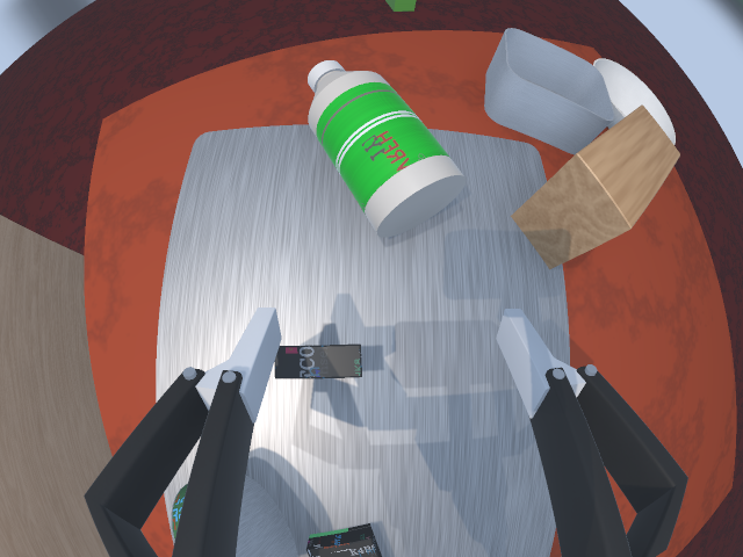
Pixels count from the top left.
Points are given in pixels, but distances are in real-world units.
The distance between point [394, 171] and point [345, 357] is 100 millimetres.
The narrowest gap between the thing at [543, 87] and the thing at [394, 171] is 95 millimetres.
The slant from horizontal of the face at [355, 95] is 11°.
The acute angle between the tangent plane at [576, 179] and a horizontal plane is 90°.
